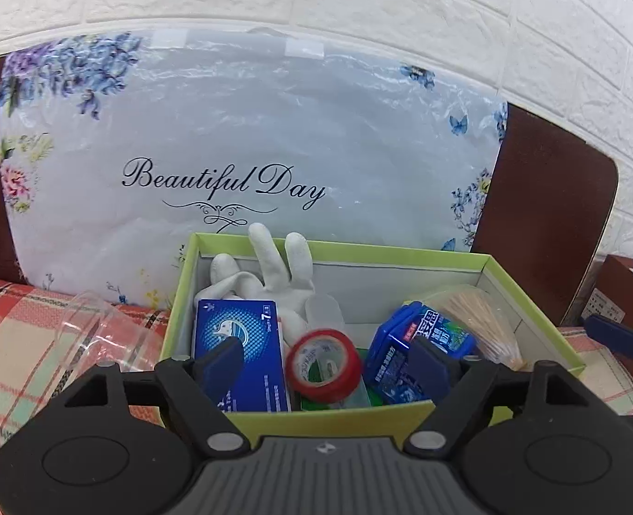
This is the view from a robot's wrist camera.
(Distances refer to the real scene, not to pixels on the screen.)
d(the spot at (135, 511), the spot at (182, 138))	0.257 m.
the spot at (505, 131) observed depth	0.263 m.
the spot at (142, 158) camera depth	0.247 m.
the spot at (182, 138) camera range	0.244 m.
